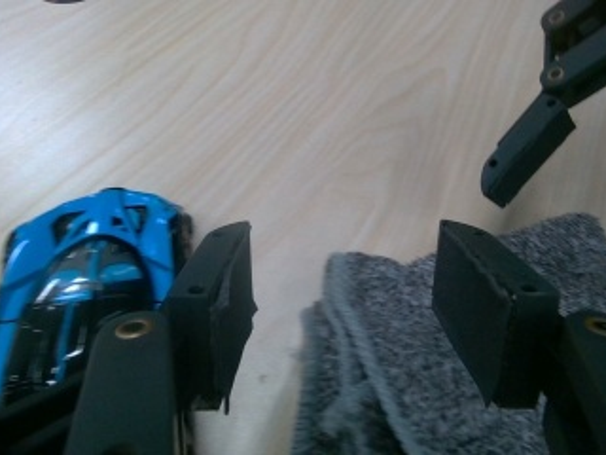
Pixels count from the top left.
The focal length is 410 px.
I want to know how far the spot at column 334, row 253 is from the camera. 19.1 cm
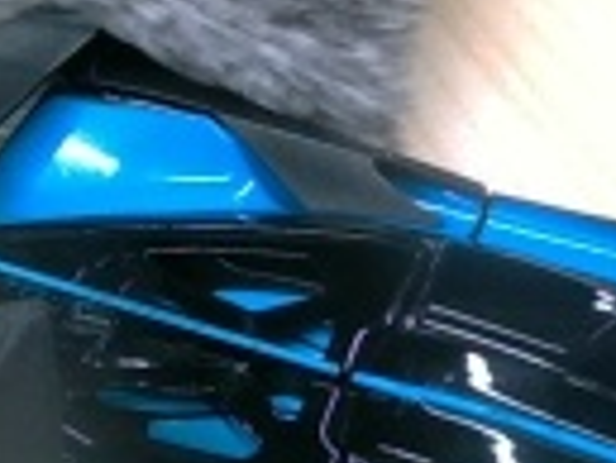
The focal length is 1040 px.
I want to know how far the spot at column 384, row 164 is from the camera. 10.6 cm
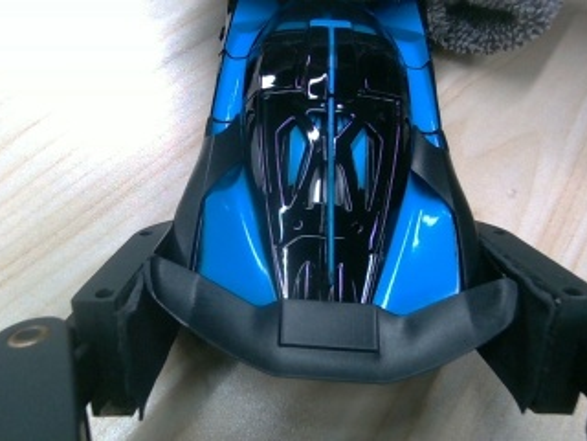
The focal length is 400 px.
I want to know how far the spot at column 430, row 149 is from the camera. 9.2 cm
